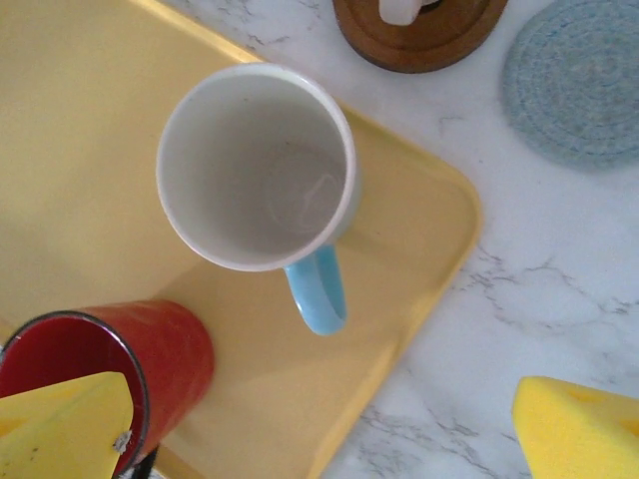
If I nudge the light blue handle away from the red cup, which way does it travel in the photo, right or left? right
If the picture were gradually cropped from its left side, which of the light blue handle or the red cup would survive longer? the light blue handle
